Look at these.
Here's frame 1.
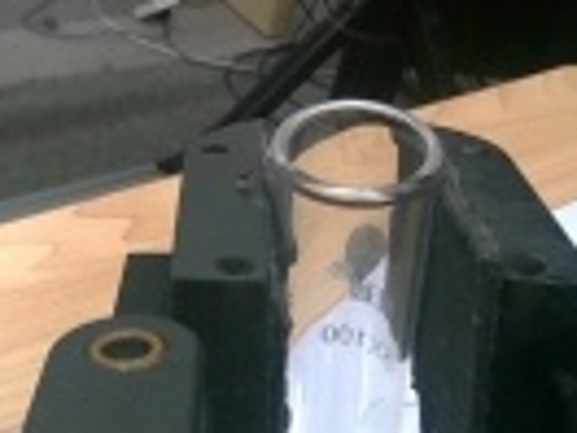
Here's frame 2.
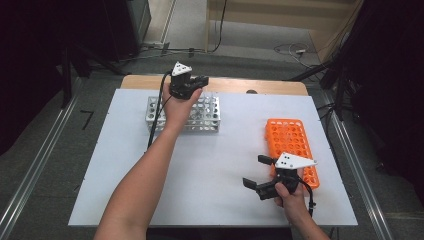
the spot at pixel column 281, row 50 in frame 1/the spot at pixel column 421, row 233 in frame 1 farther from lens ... the spot at pixel column 281, row 50 in frame 1
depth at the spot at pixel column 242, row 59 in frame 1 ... 1.83 m
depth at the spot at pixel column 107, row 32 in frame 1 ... 1.80 m
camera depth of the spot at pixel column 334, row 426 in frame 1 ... 0.10 m
